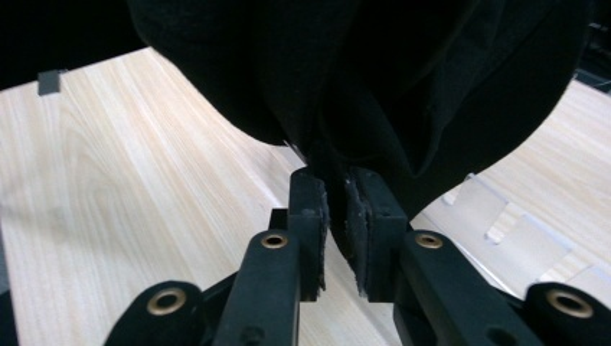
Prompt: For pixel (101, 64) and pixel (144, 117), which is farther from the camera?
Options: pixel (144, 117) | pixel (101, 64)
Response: pixel (101, 64)

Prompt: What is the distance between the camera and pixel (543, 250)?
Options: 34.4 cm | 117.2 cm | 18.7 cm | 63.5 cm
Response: 18.7 cm

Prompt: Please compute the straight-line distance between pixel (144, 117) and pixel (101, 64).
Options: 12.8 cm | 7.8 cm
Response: 12.8 cm

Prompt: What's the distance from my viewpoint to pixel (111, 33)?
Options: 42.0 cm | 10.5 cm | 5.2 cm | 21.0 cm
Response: 42.0 cm

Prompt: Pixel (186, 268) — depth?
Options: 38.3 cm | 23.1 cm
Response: 23.1 cm

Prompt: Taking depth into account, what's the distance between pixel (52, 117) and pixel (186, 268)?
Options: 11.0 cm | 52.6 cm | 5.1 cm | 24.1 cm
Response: 24.1 cm

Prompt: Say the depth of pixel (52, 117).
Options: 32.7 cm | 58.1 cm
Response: 32.7 cm

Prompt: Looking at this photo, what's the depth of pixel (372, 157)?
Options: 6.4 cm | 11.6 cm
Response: 11.6 cm

